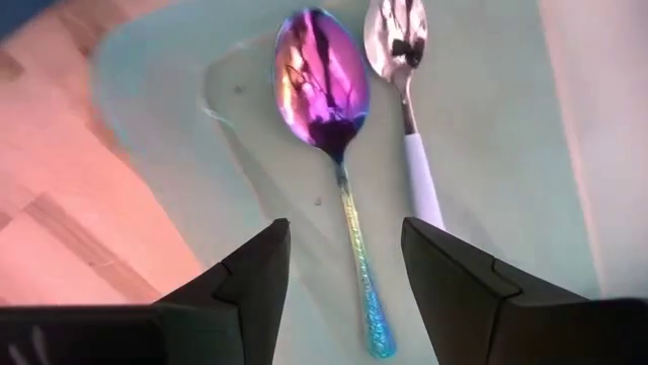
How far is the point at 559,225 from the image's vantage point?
18.9 centimetres

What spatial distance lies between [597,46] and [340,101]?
12.8 cm

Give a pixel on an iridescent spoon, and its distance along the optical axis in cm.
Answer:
[334, 132], 15.5 cm

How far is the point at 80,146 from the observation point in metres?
0.171

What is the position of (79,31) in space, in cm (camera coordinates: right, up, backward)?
(-11.6, 7.1, -15.5)

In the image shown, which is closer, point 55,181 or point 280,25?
point 280,25

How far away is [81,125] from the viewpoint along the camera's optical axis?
16.8 cm

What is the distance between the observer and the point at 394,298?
200mm

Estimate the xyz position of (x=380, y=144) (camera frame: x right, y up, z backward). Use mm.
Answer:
(30, 19, -172)

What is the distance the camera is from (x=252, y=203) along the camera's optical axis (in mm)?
183

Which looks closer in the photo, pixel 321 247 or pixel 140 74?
pixel 140 74

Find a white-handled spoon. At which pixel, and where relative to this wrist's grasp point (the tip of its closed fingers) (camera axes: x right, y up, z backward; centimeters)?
(407, 96), offset (3.1, 6.0, -5.3)

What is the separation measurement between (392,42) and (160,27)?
10.9cm

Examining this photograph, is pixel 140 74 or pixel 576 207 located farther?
pixel 576 207

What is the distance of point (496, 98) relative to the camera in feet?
0.543

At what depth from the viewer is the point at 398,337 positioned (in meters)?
0.208

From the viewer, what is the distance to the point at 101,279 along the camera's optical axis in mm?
195

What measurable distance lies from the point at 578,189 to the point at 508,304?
167mm

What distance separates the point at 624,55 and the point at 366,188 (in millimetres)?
139
